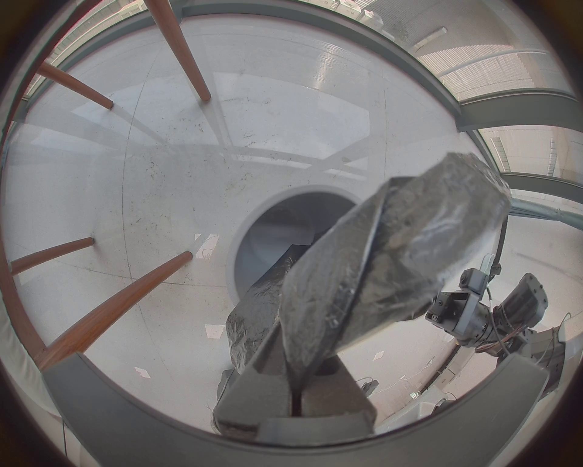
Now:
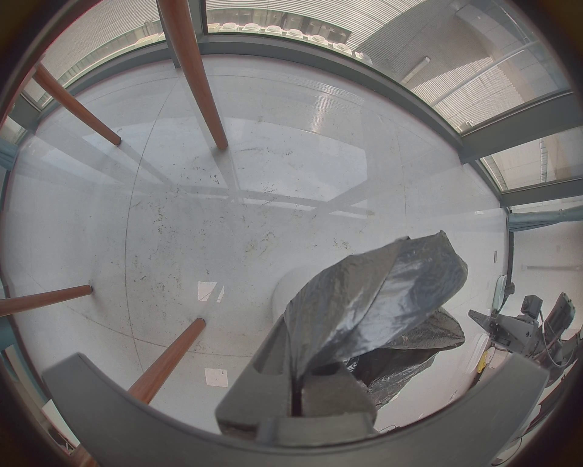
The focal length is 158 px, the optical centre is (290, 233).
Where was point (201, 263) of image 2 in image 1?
[187, 201]
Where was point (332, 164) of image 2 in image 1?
[311, 113]
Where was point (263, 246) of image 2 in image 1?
[242, 185]
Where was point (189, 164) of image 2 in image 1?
[176, 116]
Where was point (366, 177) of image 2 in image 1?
[345, 126]
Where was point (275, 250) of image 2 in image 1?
[252, 188]
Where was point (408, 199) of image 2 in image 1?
[390, 153]
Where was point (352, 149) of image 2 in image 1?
[333, 100]
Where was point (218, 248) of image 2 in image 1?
[202, 187]
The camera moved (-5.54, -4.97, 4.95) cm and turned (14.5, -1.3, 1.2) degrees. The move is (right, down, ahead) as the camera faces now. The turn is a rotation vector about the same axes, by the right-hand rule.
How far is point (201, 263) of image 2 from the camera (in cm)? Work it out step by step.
In image 1: (187, 201)
Lens distortion: too large to triangulate
Estimated depth ≈ 32.1 cm
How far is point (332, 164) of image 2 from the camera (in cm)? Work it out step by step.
In image 1: (311, 113)
Lens distortion: too large to triangulate
Estimated depth ≈ 42.4 cm
